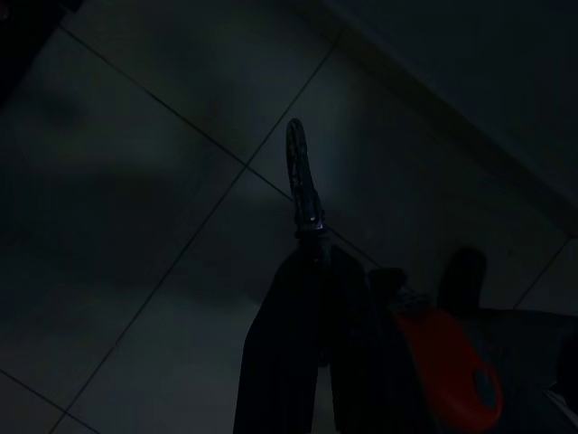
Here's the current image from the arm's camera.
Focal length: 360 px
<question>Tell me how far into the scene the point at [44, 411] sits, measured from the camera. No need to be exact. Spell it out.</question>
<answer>Sixty centimetres</answer>
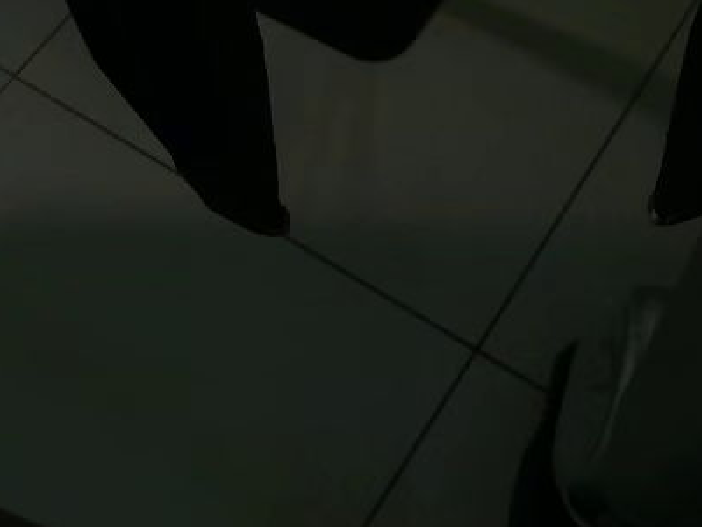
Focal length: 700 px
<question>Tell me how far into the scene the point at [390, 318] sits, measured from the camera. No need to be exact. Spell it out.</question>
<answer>Sixty-two centimetres</answer>
